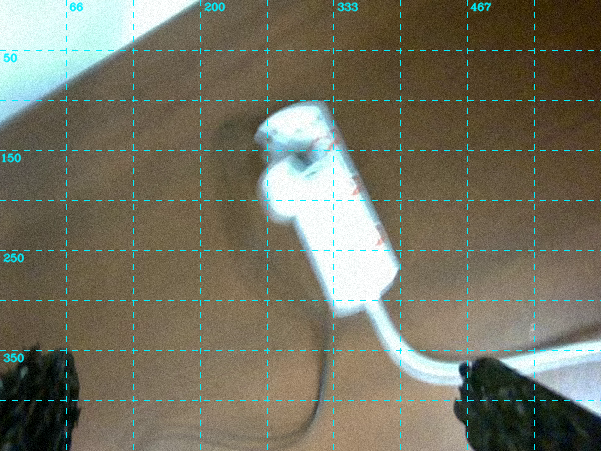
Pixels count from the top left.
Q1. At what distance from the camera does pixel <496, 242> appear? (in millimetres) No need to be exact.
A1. 392

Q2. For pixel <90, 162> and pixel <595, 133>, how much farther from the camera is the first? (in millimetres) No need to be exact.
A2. 95

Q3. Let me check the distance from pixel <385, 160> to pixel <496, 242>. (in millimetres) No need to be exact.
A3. 130

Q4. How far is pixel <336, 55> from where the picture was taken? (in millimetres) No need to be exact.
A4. 444

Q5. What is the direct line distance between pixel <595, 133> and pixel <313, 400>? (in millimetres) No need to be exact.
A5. 366

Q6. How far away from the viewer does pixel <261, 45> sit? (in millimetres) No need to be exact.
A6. 461

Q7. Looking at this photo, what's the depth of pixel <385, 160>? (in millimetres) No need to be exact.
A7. 420

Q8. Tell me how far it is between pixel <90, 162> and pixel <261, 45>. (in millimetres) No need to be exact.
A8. 249

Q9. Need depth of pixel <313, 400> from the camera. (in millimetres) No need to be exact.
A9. 404

